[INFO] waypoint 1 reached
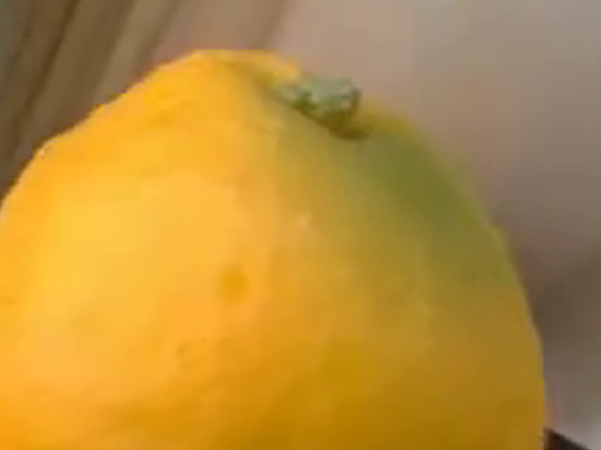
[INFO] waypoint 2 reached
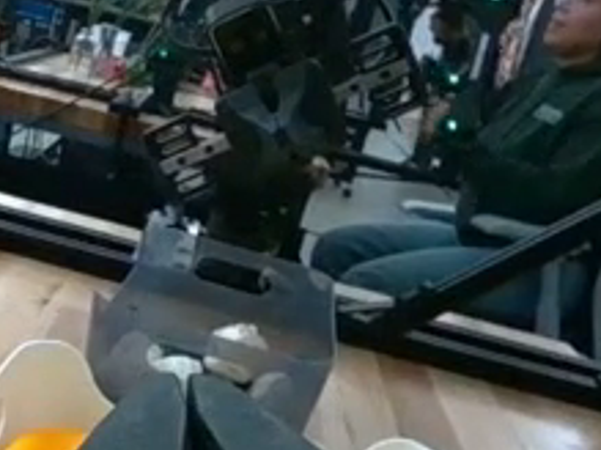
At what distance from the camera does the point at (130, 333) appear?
0.479m.

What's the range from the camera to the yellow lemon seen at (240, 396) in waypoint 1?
0.065m.

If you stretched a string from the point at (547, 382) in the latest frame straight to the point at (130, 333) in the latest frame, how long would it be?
0.441m.

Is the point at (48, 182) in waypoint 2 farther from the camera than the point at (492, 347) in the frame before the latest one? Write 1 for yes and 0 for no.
1

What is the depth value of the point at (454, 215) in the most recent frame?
2.178m.

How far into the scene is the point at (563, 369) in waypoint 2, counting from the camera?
0.827m.

